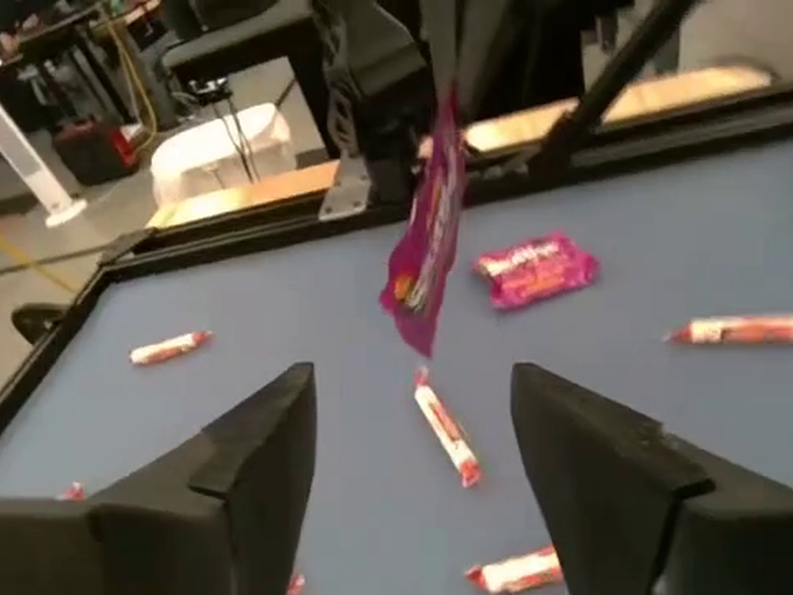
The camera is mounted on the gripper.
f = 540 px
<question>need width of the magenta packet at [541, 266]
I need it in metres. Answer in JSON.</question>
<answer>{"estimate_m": 0.075}</answer>
